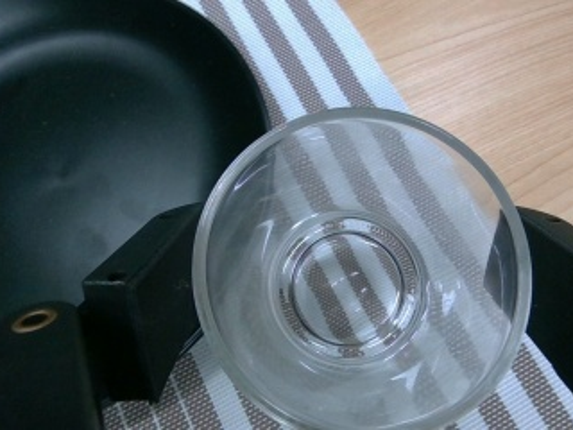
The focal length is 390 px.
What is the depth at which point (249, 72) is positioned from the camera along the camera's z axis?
18.1 cm

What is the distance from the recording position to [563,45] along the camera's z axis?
20.5cm

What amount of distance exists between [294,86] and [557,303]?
0.168 metres

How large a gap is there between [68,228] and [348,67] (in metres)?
0.165

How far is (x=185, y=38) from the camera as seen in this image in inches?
7.86

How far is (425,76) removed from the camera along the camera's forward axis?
0.207 m

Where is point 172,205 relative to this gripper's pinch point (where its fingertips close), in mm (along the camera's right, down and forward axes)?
(-74, -11, 80)

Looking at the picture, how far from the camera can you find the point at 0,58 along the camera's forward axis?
21.4 centimetres

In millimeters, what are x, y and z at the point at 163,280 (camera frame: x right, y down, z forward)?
(-24, 13, 77)

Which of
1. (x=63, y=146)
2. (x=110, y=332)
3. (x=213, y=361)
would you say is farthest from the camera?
(x=63, y=146)

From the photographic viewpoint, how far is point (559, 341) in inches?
2.92

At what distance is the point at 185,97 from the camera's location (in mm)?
201

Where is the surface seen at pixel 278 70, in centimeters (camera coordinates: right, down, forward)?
(-0.4, -7.9, 21.3)

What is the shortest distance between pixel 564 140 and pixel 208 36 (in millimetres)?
190

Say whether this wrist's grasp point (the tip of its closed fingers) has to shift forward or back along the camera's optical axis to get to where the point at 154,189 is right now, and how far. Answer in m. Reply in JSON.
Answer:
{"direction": "forward", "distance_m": 0.083}

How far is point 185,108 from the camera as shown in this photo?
200 millimetres

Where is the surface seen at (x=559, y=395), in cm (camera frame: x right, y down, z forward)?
(12.0, 7.9, 16.1)

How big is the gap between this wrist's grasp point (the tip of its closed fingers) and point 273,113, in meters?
0.115

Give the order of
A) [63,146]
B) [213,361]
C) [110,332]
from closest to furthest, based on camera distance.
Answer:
[110,332] → [213,361] → [63,146]

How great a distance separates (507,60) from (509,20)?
1.06 inches

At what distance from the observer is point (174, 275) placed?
0.082 meters

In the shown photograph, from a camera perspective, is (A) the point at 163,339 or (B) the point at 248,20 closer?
(A) the point at 163,339

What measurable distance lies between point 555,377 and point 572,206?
0.268 ft

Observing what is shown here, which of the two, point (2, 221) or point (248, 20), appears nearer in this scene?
point (2, 221)

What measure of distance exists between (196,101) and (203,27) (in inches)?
1.41

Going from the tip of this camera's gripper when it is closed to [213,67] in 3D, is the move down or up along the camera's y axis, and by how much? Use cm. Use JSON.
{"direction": "up", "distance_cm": 7.9}
